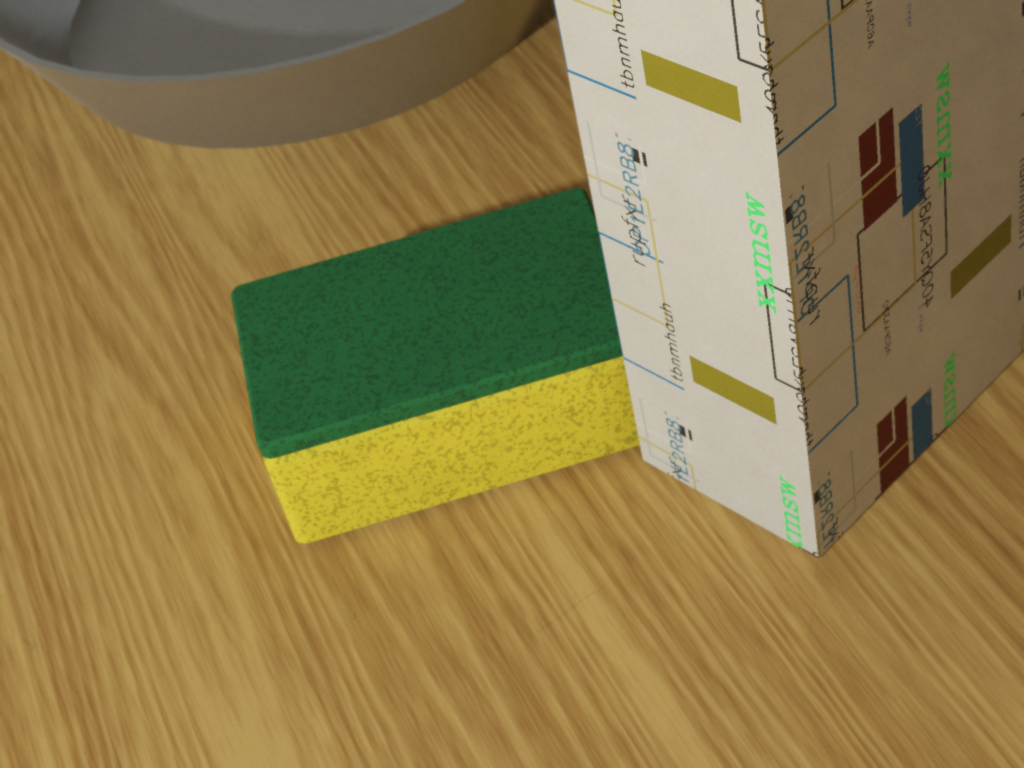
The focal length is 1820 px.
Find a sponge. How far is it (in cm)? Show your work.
Location: (435, 365)
Opposite edges: (253, 419), (614, 315)
Size in the image = √((614 − 253)² + (419 − 315)²) = 376 px
Real size ≈ 9.5 cm
Distance = focal length × real size ÷ size in the image = 1820 × 9.5 ÷ 376 = 46.0 cm
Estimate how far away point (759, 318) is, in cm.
39.9
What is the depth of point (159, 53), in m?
0.66
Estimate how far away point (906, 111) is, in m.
0.39
